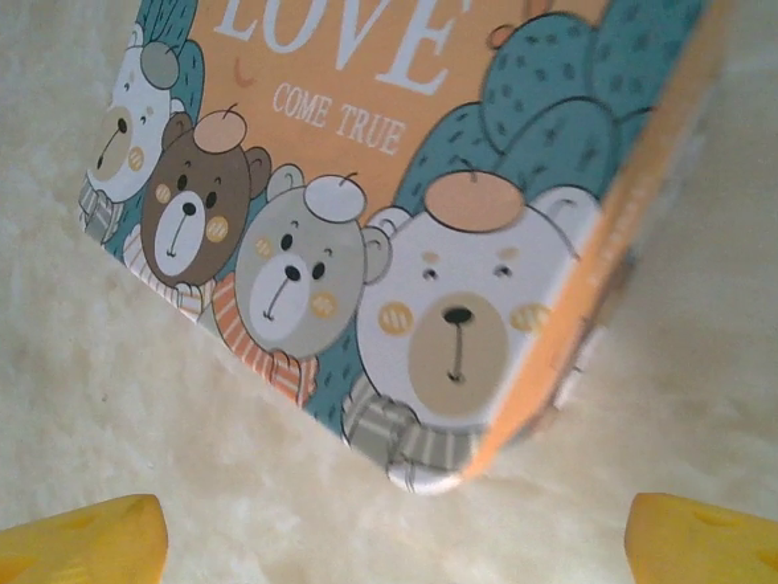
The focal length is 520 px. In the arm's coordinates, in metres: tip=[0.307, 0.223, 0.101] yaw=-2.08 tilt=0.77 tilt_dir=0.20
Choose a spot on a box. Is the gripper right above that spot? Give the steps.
Box: at (394, 197)
Where the gripper would land: (442, 500)
Gap right in the picture ≈ -0.009 m
Gap up in the picture ≈ 0.066 m
Picture right, in the arm's axes = (cos(yaw), sin(yaw)) = (cos(-2.08), sin(-2.08)) = (-0.487, -0.873)
Picture up, in the arm's axes = (-sin(yaw), cos(yaw)) = (0.873, -0.487)
Move = gap right · picture right + gap up · picture up = -0.009 · (-0.487, -0.873) + 0.066 · (0.873, -0.487) = (0.062, -0.024) m
Target = tip + move = (0.307, 0.223) + (0.062, -0.024) = (0.369, 0.199) m
Length of the move = √(0.062² + (-0.024)²) = 0.066 m
Lined up (within 0.02 m)? 0.066 ≥ 0.02, so no
